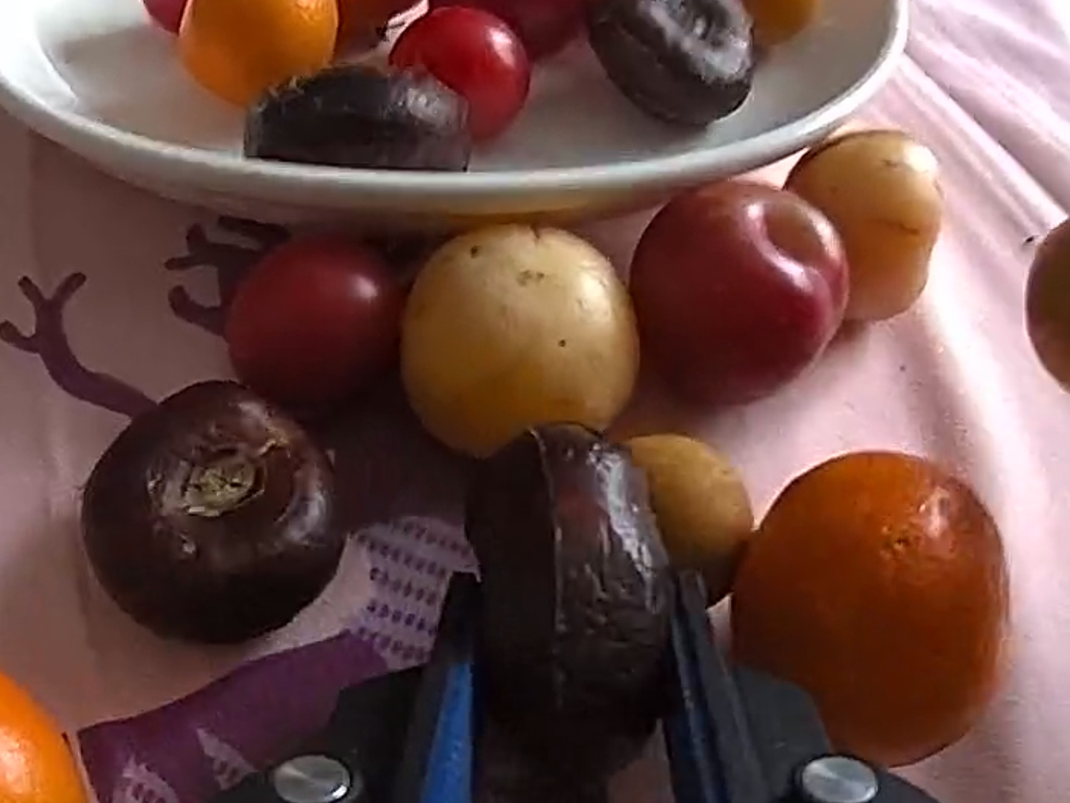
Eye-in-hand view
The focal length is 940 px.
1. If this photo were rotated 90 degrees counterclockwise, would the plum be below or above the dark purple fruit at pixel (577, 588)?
above
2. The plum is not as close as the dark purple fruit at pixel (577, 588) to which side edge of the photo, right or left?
left
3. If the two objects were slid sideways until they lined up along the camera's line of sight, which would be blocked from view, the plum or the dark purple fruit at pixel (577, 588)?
the plum
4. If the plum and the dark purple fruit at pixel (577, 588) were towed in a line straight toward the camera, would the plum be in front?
no
